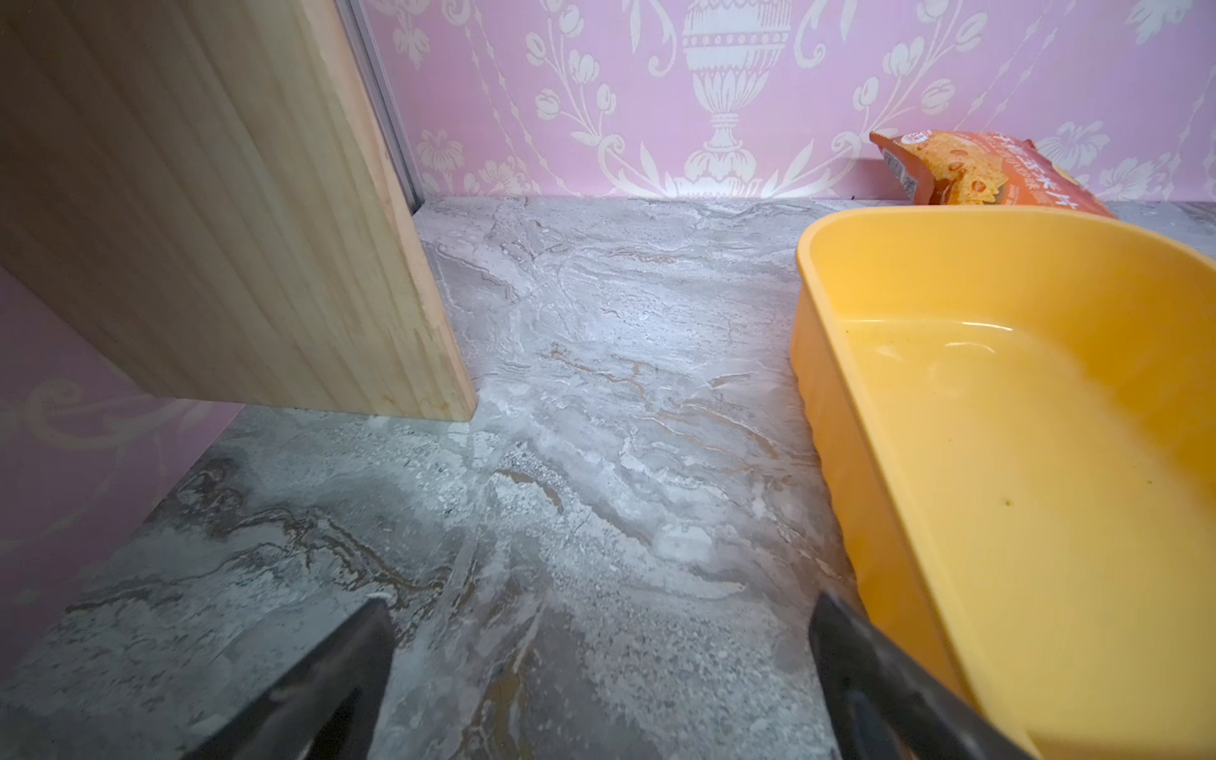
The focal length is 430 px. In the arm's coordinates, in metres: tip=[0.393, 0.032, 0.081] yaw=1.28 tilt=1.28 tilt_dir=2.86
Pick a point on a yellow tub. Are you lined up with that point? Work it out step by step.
Yellow tub: pixel (1002, 352)
Where the gripper would land if lowered straight down: (610, 694)
Gap right in the image ~ 0.212 m
Gap up in the image ~ 0.139 m
Image right, in the arm's axes = (cos(yaw), sin(yaw)) = (cos(1.28), sin(1.28)) = (0.287, 0.958)
Image up, in the arm's axes = (-sin(yaw), cos(yaw)) = (-0.958, 0.287)
Move = gap right * image right + gap up * image up = 0.212 * (0.287, 0.958) + 0.139 * (-0.958, 0.287) = (-0.072, 0.243) m
New position = tip + move = (0.393, 0.032) + (-0.072, 0.243) = (0.321, 0.275) m
Distance to move = sqrt((-0.072)**2 + 0.243**2) = 0.253 m
Lined up (within 0.02 m)? 0.253 >= 0.02, so no
